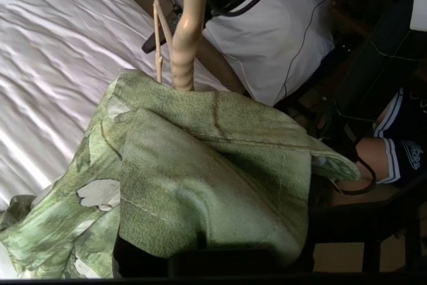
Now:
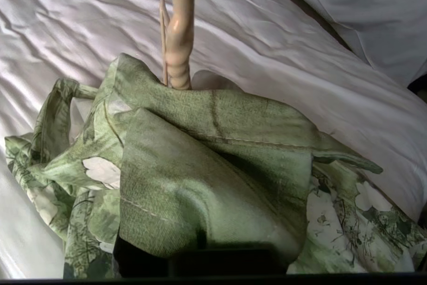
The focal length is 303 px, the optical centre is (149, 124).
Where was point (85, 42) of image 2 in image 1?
[9, 58]
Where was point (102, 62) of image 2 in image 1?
[23, 74]
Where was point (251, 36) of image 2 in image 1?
[140, 61]
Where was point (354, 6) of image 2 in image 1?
[236, 42]
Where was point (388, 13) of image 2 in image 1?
[257, 49]
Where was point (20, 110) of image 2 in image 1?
out of view
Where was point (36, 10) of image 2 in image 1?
out of view
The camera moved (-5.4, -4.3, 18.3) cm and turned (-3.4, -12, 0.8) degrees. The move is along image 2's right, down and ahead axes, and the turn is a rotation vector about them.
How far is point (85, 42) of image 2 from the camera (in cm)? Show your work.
Match in image 1: (9, 58)
Lens distortion: small
Without the rotation = (9, 58) rotated by (3.4, 12, -0.8) degrees = (78, 46)
Shift in x = 78 - 85 = -7 px, too small to triangulate
Estimated depth: about 45.6 cm
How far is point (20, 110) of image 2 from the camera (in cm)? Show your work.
Match in image 1: out of view, so can't triangulate
Estimated depth: about 37.9 cm
